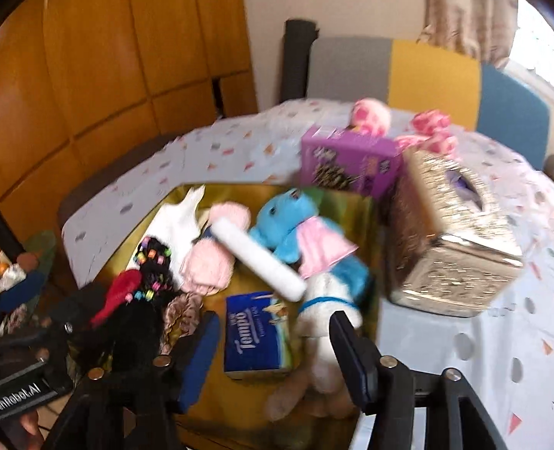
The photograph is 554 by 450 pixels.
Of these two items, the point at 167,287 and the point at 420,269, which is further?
the point at 167,287

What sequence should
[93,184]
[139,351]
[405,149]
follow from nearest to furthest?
1. [139,351]
2. [405,149]
3. [93,184]

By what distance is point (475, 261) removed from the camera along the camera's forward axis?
13.6cm

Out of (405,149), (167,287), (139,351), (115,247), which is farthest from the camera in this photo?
(115,247)

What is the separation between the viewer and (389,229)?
0.25 meters

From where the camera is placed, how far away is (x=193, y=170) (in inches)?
18.97

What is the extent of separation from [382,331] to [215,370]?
0.16 meters

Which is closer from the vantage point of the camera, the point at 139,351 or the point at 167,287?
the point at 139,351

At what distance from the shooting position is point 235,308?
0.19m

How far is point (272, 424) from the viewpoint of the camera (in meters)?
0.13

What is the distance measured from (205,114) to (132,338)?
120.3cm

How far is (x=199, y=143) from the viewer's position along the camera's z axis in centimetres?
60.1

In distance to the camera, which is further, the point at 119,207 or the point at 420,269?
the point at 119,207

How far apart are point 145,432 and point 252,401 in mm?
145

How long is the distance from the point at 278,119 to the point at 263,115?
143 millimetres

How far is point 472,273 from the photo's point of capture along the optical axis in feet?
0.47

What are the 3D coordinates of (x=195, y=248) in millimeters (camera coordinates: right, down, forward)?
(-84, 23, 233)

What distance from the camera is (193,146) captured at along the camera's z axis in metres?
0.59

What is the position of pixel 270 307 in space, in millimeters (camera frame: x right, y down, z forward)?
(-6, 69, 189)

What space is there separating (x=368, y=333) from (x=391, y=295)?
0.07m

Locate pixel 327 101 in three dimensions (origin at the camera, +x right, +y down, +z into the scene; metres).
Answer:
(0.203, -0.509, 0.851)

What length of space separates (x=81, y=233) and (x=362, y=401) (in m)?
0.54

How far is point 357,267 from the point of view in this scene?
208 mm
